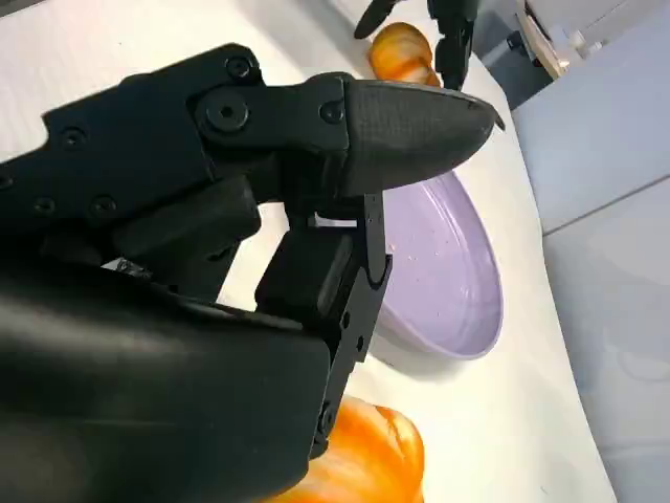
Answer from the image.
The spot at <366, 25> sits thirty-nine centimetres from the camera.
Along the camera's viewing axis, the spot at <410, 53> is thirty-seven centimetres out.
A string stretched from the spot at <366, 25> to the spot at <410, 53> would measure six centimetres.
